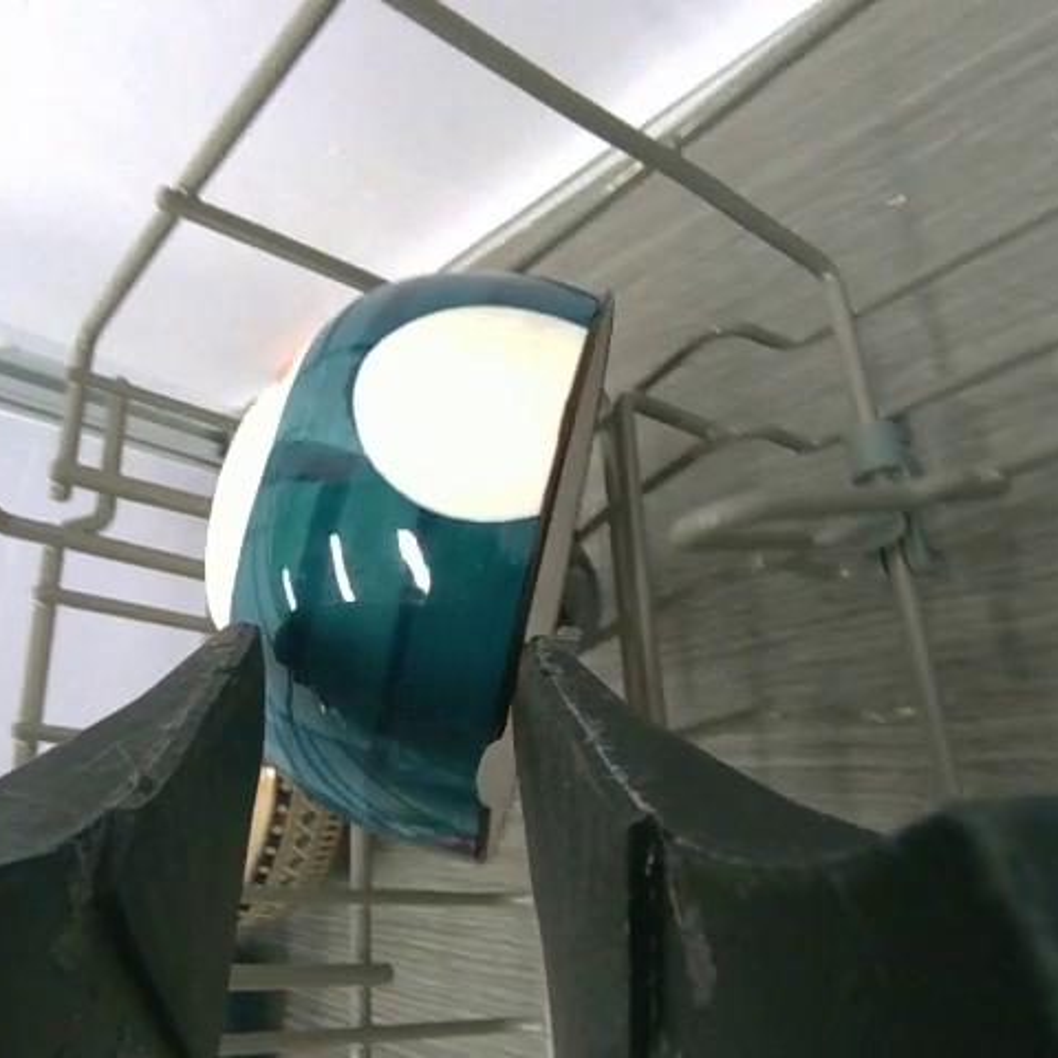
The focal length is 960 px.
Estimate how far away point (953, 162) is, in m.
0.23
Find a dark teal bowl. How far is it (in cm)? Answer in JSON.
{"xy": [400, 483], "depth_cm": 14.0}
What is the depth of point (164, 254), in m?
0.47
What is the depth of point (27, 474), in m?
0.61
